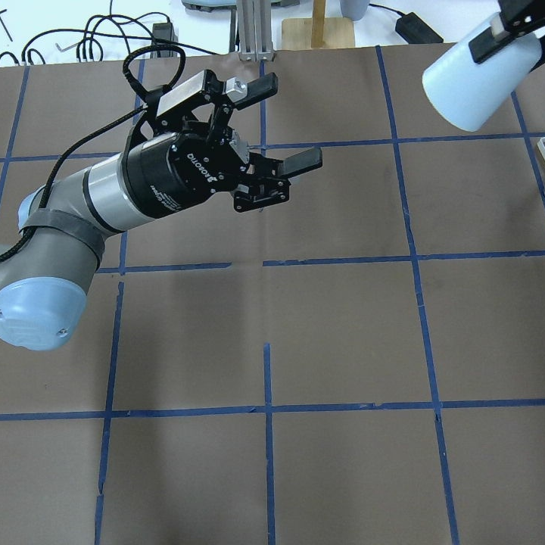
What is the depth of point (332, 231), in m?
0.901
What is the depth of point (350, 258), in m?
0.879
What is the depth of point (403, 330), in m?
0.825
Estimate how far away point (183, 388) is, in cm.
80.2
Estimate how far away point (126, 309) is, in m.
0.866
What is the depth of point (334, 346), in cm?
82.3
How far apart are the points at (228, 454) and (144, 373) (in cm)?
18.1
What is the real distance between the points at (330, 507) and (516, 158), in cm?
67.5
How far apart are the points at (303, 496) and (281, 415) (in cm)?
11.3
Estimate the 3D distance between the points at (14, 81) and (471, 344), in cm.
100.7
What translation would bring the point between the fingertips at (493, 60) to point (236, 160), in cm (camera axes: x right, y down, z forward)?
-23.6, 9.0, 0.6
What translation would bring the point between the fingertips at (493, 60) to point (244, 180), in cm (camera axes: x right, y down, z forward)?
-22.9, 10.7, 1.8
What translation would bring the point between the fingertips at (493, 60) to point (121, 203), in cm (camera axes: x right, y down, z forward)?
-34.8, 12.8, 2.6
